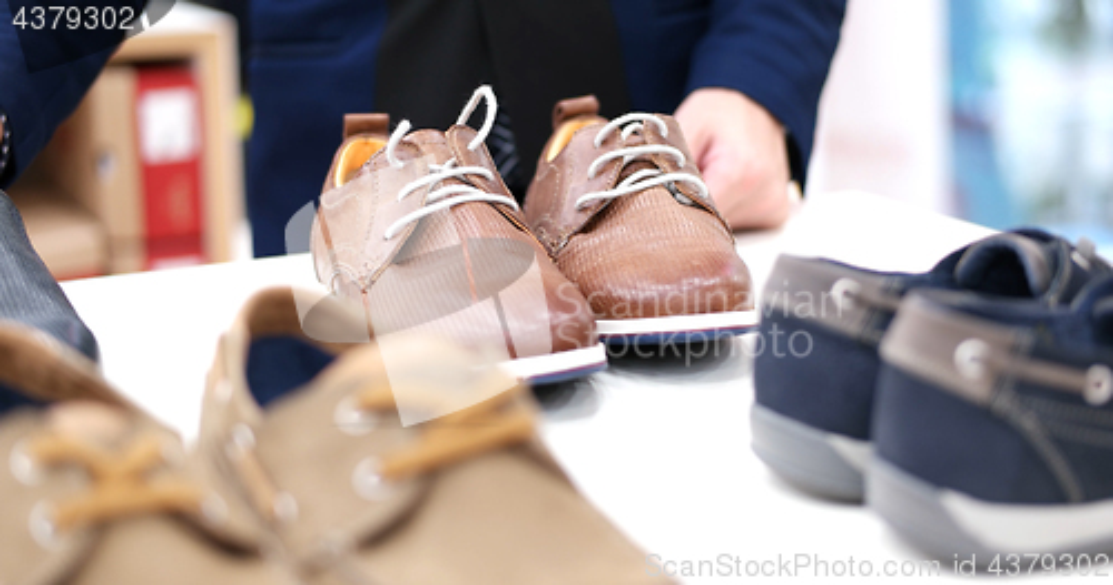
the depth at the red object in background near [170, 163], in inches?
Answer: Depth: 87.4 in.
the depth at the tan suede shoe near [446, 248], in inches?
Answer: Depth: 33.6 in.
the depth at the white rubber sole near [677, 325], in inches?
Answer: Depth: 33.0 in.
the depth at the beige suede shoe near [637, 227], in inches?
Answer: Depth: 35.4 in.
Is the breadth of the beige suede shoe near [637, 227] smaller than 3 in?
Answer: no
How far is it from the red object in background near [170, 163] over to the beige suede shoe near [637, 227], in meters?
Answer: Around 1.473 m, point to point.
